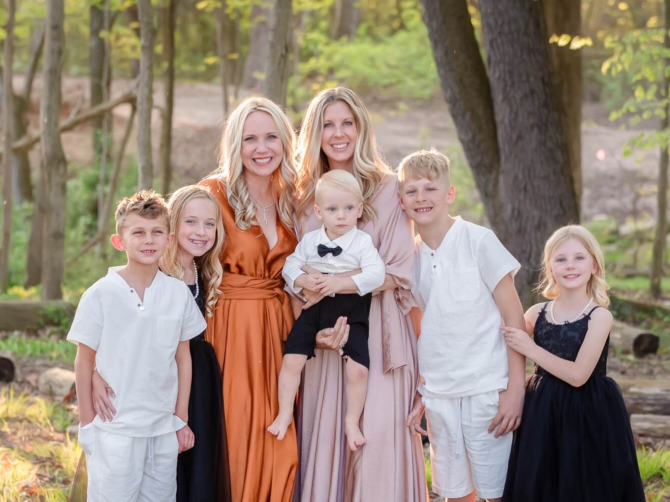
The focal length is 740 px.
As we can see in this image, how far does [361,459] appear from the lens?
3.27 m

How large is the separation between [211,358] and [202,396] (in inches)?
6.7

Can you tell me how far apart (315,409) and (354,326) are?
0.45 meters

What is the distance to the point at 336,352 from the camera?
11.1 feet

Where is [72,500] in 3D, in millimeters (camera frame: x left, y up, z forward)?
(1222, -1159, 3449)

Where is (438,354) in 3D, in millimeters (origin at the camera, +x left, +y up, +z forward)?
(-447, -449, 3224)

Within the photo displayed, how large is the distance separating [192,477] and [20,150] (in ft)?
31.4

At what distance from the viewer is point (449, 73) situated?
6645 mm

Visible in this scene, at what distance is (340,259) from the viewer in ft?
10.7

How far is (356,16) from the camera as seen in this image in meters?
21.4

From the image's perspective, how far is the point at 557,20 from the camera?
24.2 ft

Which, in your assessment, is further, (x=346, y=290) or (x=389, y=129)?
(x=389, y=129)

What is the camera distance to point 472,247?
3.25 meters

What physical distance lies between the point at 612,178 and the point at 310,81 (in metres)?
7.65

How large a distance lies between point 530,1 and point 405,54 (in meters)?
10.4

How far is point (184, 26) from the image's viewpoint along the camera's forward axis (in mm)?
20065

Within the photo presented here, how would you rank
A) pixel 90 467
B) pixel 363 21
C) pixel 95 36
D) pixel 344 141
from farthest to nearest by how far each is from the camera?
pixel 363 21, pixel 95 36, pixel 344 141, pixel 90 467

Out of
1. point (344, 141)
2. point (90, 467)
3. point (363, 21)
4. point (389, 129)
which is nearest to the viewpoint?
point (90, 467)

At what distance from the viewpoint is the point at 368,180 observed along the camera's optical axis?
136 inches

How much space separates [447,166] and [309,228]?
2.30ft

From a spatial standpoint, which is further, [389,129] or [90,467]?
[389,129]

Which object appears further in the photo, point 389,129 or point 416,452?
point 389,129

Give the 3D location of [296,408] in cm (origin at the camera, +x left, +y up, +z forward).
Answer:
(18, -73, 346)
